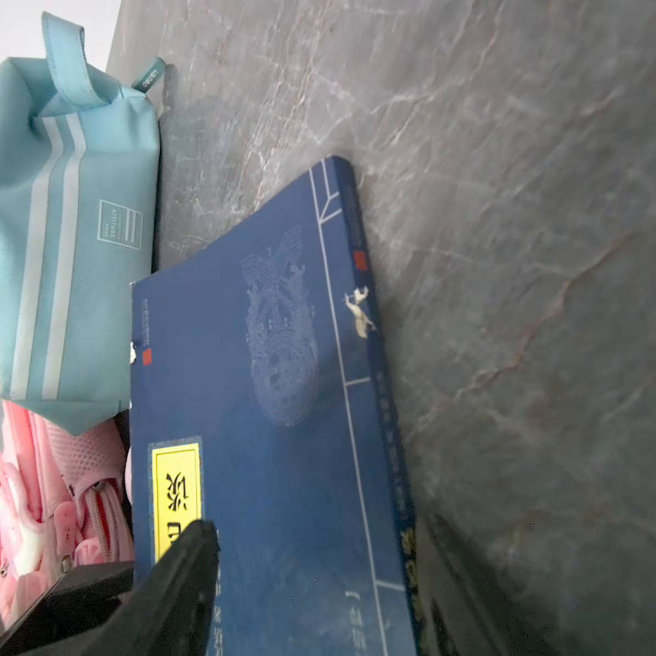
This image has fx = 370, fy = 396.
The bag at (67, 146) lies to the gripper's left.
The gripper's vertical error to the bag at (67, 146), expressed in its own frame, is 7.8 cm up.
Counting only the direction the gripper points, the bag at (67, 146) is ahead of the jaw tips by 19.1 cm.
